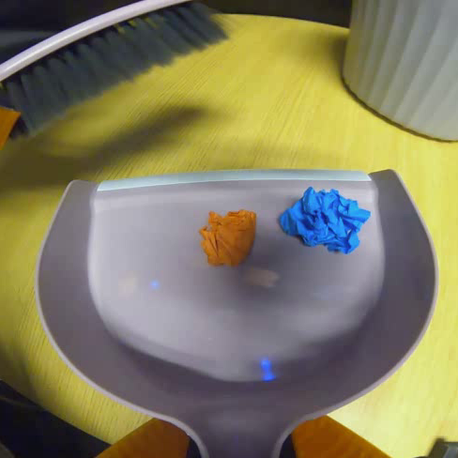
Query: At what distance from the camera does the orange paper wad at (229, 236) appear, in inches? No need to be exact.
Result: approx. 7 in
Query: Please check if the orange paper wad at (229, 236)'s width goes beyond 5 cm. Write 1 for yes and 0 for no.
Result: 0
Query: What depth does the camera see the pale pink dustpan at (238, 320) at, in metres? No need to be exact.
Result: approx. 0.17 m
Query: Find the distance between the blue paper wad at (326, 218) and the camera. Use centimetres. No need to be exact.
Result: approx. 17 cm
